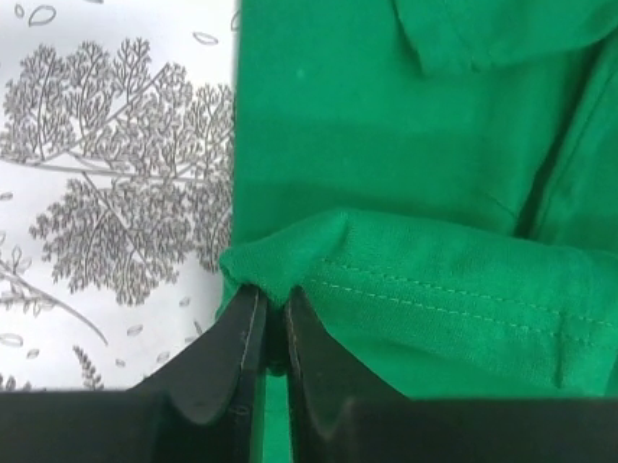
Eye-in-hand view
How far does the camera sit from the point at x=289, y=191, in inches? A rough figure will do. 8 in.
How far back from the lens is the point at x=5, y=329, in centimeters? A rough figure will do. 19 cm.
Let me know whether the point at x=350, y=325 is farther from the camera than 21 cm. No.
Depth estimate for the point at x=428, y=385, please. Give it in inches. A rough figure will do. 7 in.
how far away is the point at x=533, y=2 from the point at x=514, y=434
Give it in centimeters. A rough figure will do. 17 cm.
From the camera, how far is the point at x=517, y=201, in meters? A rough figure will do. 0.20 m.
